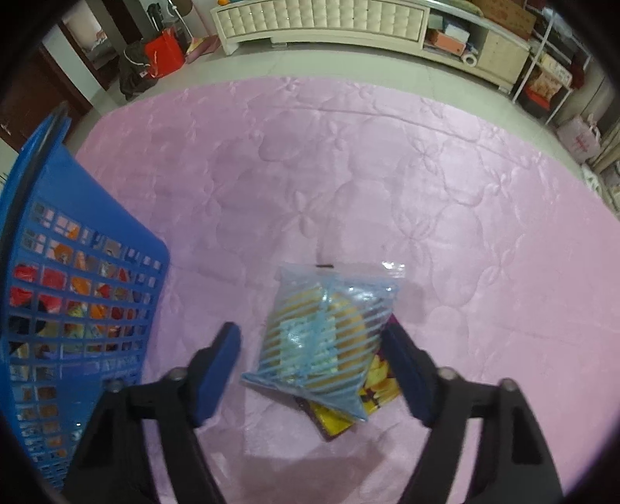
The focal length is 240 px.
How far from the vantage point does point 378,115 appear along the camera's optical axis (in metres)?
0.17

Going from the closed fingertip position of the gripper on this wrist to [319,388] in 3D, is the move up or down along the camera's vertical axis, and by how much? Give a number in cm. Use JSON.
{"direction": "down", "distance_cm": 2.2}

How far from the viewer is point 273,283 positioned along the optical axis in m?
0.14

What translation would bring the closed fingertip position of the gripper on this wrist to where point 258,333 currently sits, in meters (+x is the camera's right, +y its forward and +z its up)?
(-0.032, 0.004, -0.005)

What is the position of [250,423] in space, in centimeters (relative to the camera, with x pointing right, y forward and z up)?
(-3.7, 11.8, -9.9)

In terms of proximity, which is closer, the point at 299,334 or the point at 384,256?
the point at 299,334

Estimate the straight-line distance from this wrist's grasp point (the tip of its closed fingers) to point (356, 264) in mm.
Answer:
45

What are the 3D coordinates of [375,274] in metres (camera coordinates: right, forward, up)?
(0.038, 0.137, -0.007)

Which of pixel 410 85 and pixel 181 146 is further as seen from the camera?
pixel 410 85

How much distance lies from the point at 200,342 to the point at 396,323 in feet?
0.38

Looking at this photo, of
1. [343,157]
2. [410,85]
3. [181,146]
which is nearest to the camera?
[343,157]

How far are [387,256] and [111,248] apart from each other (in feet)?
0.53

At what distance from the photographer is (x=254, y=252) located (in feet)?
0.48

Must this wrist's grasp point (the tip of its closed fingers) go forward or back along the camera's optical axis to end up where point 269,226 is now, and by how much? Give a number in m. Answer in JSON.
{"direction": "forward", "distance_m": 0.022}

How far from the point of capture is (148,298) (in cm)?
13.3

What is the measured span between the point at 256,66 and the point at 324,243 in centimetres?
120.8

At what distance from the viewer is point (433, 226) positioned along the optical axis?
0.14 meters

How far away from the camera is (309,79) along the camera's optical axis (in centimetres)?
19.2

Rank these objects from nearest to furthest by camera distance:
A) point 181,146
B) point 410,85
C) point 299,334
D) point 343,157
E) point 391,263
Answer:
point 299,334 < point 391,263 < point 343,157 < point 181,146 < point 410,85

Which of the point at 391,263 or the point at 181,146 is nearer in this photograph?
the point at 391,263

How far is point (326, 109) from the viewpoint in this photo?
177mm

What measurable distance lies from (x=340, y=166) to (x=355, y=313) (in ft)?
0.35

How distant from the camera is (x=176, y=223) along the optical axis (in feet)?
0.52

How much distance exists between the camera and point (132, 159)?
19.0cm

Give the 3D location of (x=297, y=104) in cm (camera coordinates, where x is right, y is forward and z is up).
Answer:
(-1.3, 18.1, 14.4)

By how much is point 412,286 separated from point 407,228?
37 mm

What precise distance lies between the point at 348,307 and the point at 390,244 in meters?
0.06
